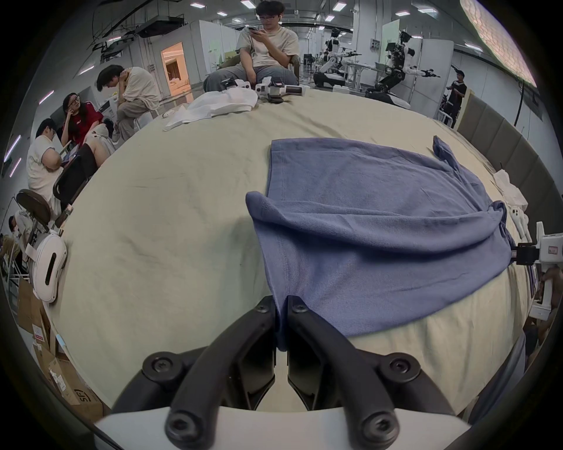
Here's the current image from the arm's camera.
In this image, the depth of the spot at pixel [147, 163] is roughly 307 millimeters.
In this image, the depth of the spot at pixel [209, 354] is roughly 49 millimeters.
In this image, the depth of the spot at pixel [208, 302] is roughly 141 millimeters.
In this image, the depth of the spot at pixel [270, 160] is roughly 260 millimeters.
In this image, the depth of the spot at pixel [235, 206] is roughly 207 millimeters.
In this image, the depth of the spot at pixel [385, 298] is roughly 130 millimeters.
